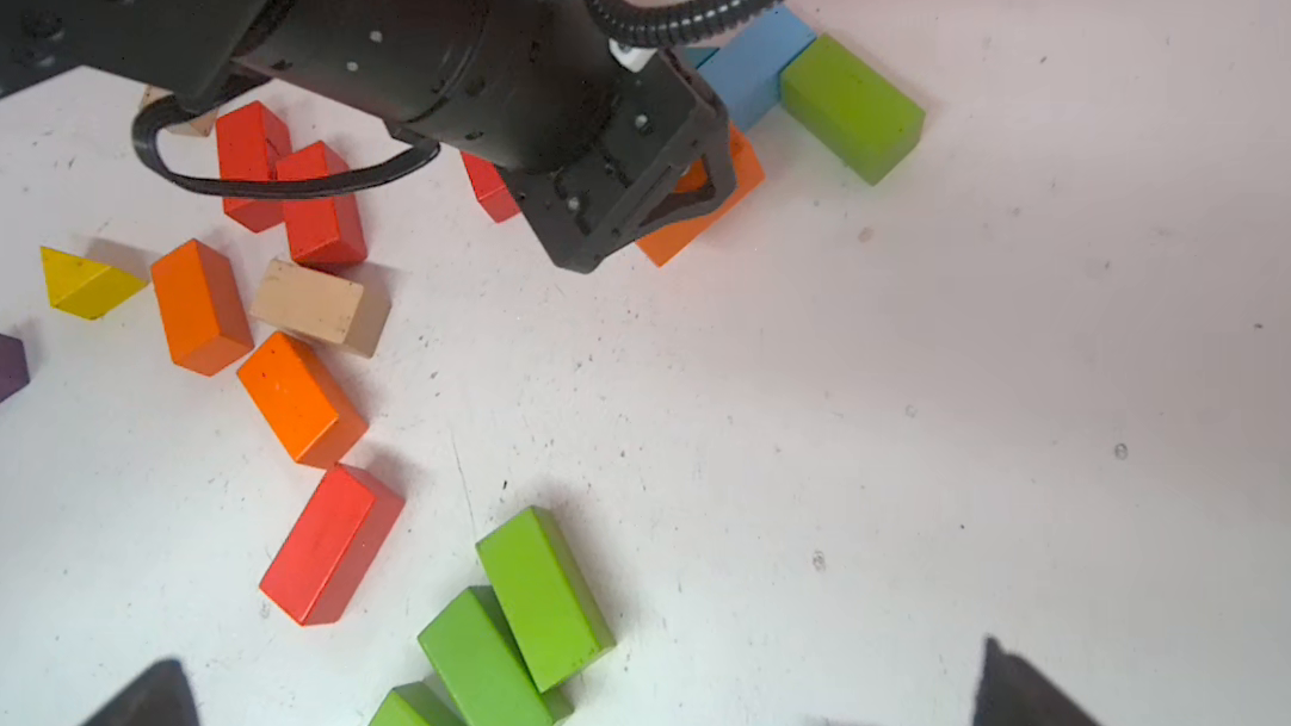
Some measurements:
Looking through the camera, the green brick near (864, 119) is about 37 centimeters away.
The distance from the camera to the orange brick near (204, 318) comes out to 41 centimeters.
